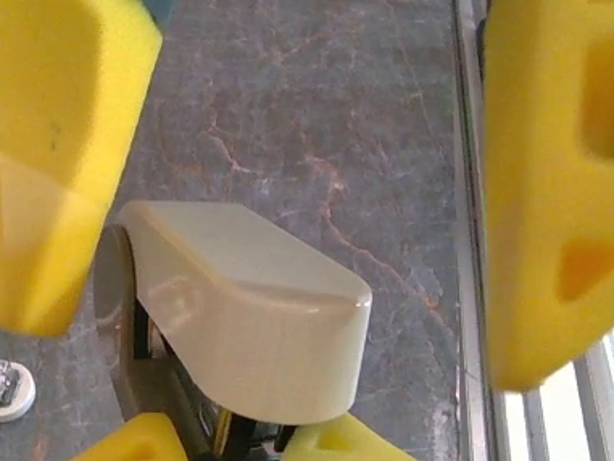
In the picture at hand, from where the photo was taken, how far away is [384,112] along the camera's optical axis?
461mm

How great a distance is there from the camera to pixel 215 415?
86 mm

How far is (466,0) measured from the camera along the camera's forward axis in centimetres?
57.6

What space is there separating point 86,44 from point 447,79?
0.445 m

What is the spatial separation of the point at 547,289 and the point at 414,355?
0.944ft

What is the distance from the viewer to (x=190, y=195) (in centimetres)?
38.3

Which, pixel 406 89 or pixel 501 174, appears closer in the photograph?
pixel 501 174

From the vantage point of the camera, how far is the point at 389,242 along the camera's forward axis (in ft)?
1.264

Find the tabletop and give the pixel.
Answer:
[339, 71]

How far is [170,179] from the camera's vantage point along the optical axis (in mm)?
388

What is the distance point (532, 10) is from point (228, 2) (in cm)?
50.3

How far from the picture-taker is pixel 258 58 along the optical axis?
480 mm

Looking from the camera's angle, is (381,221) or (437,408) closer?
(437,408)

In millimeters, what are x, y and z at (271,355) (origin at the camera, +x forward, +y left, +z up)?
(77, 4, -15)

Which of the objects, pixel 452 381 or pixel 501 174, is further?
pixel 452 381

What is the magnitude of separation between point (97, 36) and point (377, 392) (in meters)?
0.269

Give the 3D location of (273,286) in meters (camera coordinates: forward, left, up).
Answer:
(0.078, 0.004, -0.007)

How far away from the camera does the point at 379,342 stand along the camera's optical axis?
34.1 centimetres
